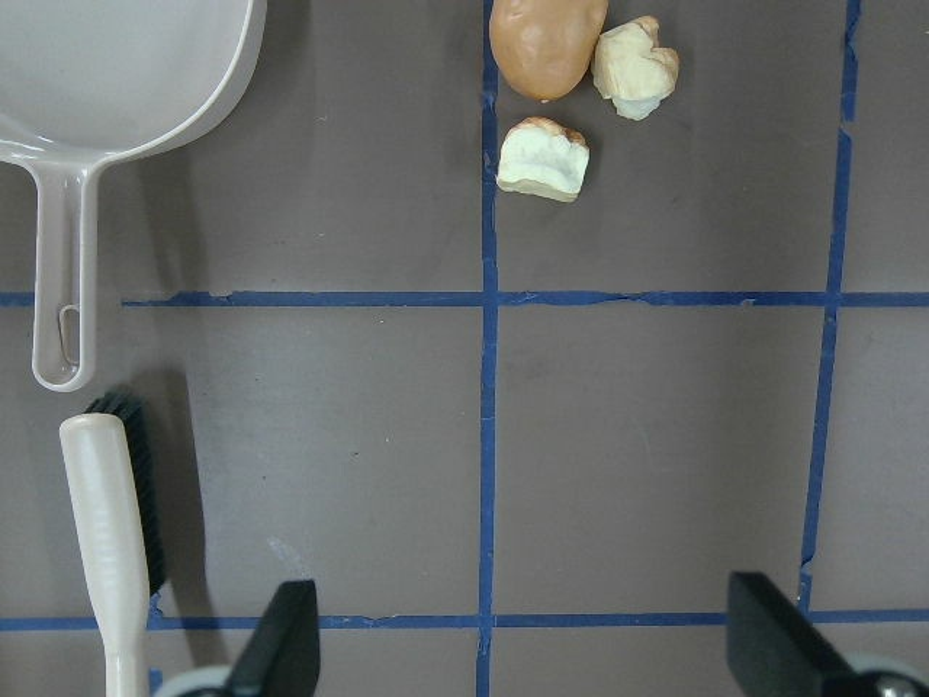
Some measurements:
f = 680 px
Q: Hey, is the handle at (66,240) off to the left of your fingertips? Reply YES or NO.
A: YES.
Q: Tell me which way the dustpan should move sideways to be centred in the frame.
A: Right.
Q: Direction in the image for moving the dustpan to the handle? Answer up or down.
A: Down.
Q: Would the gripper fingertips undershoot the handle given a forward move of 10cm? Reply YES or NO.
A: YES.
